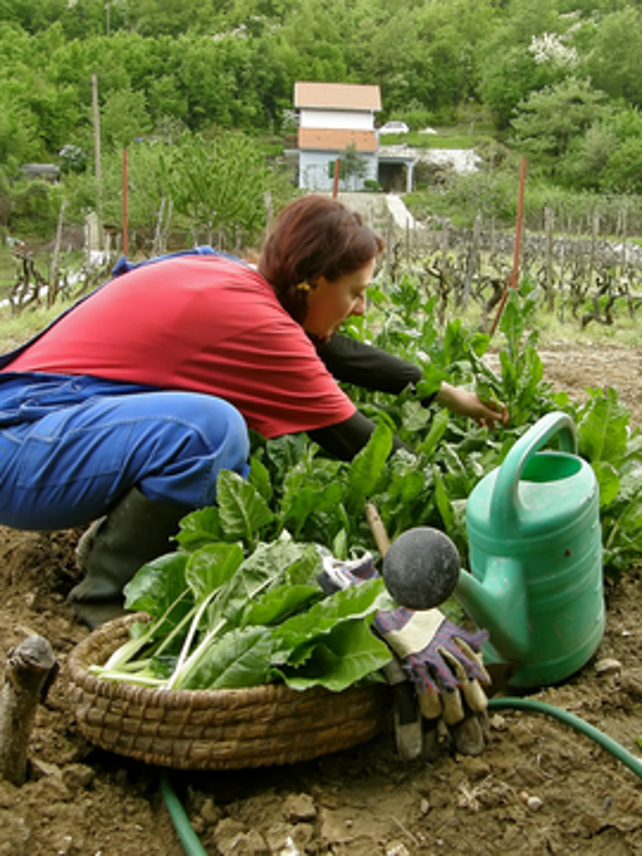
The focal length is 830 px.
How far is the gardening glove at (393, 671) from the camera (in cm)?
143.7
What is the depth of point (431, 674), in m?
1.45
